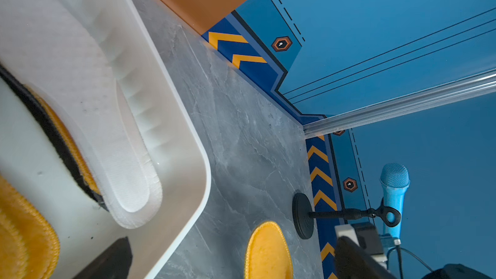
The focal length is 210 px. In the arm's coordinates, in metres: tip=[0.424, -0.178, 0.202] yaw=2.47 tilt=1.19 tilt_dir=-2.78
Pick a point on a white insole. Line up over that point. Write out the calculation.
White insole: pixel (56, 76)
Going straight down, the gripper lands at: (81, 244)
Offset right in the image ≈ -0.067 m
Offset up in the image ≈ 0.122 m
Image right, in the arm's axes = (cos(yaw), sin(yaw)) = (cos(2.47), sin(2.47)) = (-0.783, 0.622)
Image up, in the arm's axes = (-sin(yaw), cos(yaw)) = (-0.622, -0.783)
Move = offset right × image right + offset up × image up = -0.067 × (-0.783, 0.622) + 0.122 × (-0.622, -0.783) = (-0.023, -0.137) m
New position = tip + move = (0.424, -0.178) + (-0.023, -0.137) = (0.401, -0.315) m
Distance to move = √((-0.023)² + (-0.137)²) = 0.139 m
Lined up already (within 0.02 m)? 0.139 ≥ 0.02, so no
